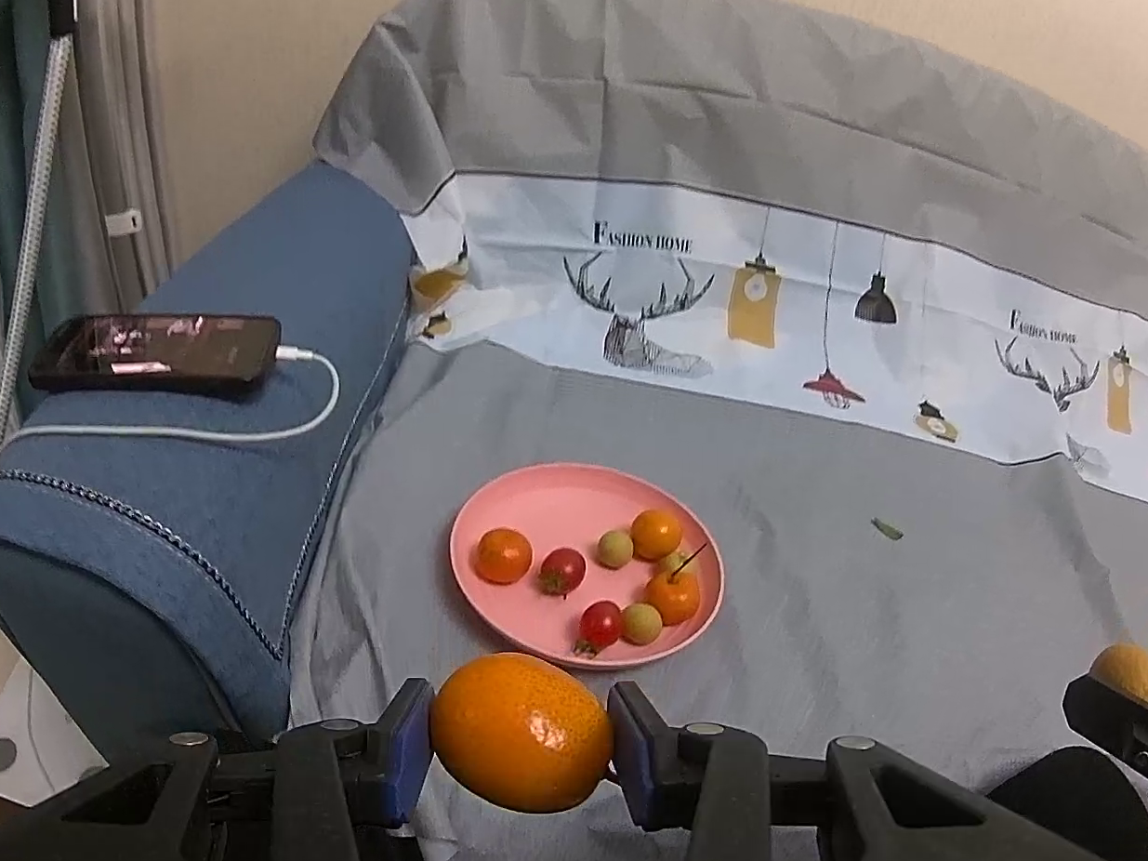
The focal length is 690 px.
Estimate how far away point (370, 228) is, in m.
0.642
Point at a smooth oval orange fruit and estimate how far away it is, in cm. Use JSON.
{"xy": [521, 731], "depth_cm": 12.5}
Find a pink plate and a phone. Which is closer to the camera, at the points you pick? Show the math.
Pink plate: at (561, 505), depth ≈ 55.0 cm
Phone: at (184, 353), depth ≈ 37.7 cm
Comparison: 37.7 < 55.0
Answer: phone
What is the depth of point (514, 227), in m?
0.780
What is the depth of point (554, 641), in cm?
45.9
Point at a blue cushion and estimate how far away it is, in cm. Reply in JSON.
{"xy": [200, 534], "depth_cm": 32.5}
